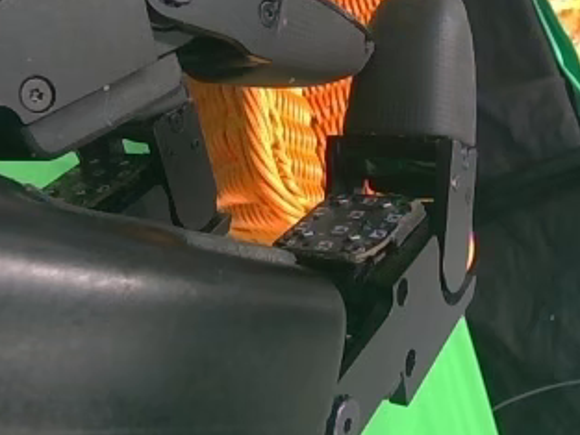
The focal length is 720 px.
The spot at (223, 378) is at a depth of 7.9 centimetres.
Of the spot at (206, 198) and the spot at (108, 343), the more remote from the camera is the spot at (206, 198).
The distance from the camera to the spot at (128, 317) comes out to 6.9 centimetres.
